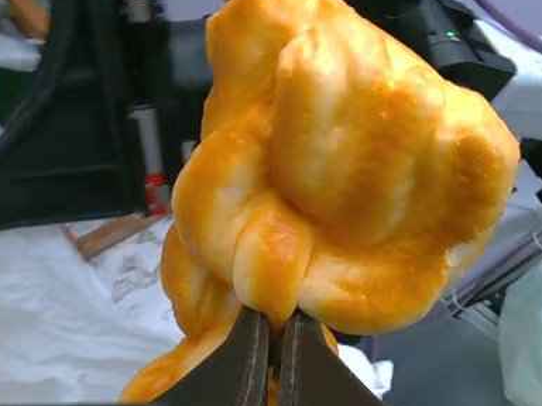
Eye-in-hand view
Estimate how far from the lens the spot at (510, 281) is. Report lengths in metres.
around 0.812 m
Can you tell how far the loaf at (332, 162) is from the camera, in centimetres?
around 11.2 cm
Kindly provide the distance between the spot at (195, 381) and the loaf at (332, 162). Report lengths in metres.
around 0.050 m
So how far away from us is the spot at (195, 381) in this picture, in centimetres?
around 8.8 cm
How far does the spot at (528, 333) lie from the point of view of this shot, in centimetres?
around 78.4 cm
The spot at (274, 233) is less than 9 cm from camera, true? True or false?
false
